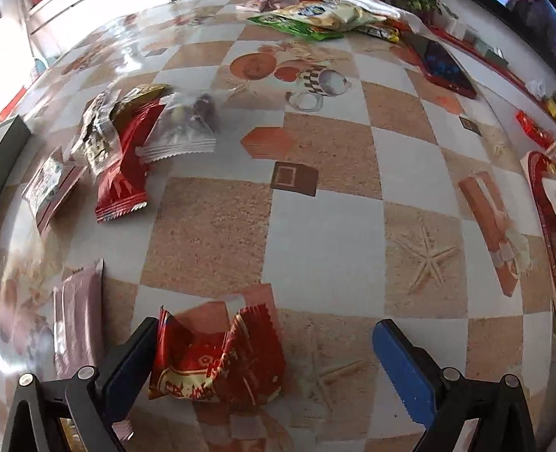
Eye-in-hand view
<question>If I'm looking through this camera, how far away is the crumpled red snack packet at (216,360)?</question>
<answer>8.8cm.</answer>
<question>State how much farther from the camera the spot at pixel (360,141) is than the spot at pixel (325,414).</question>
<answer>6.7cm.</answer>
<question>how far away is the spot at pixel (399,298) from the camera in this shot</question>
<answer>11.5cm.</answer>
<question>If you measured from the camera, would the spot at pixel (382,411) or the spot at pixel (335,43) be closer?</question>
<answer>The spot at pixel (382,411).</answer>
